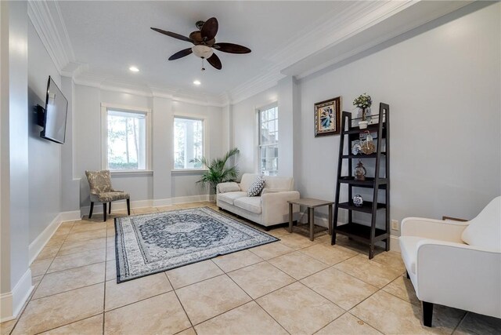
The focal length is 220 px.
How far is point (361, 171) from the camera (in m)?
2.672
